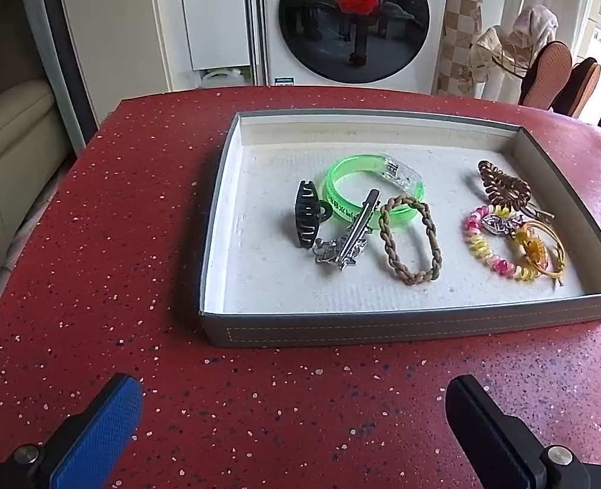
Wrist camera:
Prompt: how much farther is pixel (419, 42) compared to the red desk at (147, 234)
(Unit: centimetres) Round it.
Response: 81cm.

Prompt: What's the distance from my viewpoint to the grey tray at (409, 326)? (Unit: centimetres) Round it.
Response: 18cm.

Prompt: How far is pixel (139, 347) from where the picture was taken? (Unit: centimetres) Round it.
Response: 20cm.

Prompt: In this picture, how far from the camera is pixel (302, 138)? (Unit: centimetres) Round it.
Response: 33cm.

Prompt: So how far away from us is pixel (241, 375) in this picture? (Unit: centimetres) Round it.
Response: 19cm.

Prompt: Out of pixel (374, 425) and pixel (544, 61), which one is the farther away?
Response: Pixel (544, 61).

